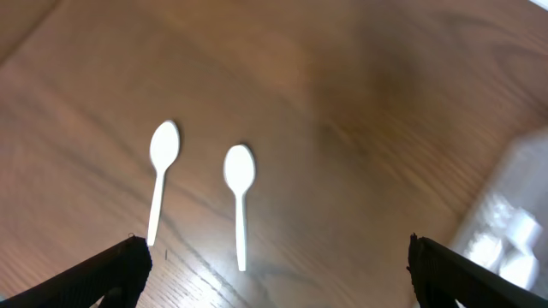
Q1. how far is the spot at [388, 43] from the spot at [509, 264] in real life
[a] 1445 mm
[b] 345 mm
[c] 706 mm
A1. b

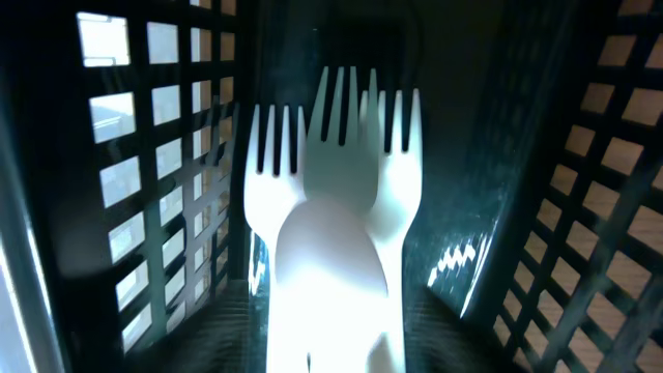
Q2. how far is the spot at [472, 65] from the spot at [481, 69] in real life
A2. 3 mm

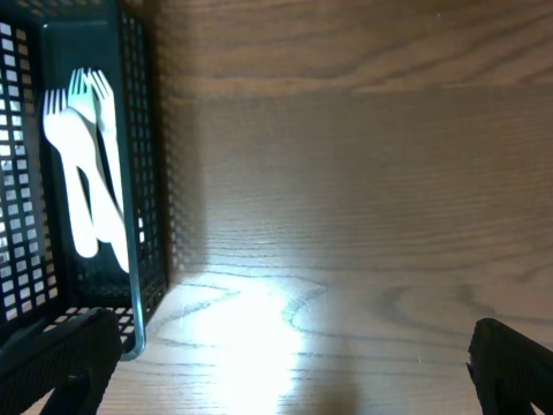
Q3. how far is the spot at [51, 283] from the spot at [191, 326] in real life
[a] 138 mm
[b] 83 mm
A3. a

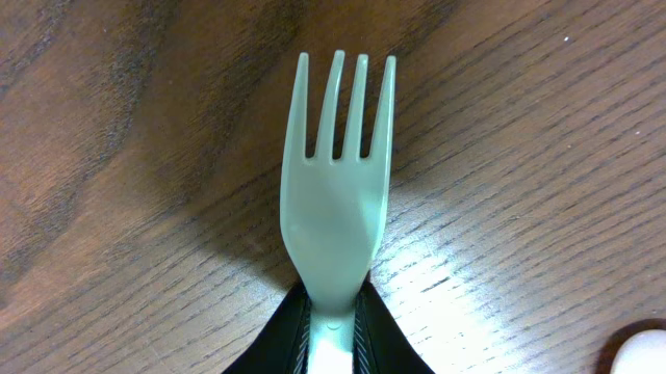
Q4. how far is the spot at [143, 126] from the spot at [567, 123] in real life
[a] 48 mm
[b] 98 mm
A4. b

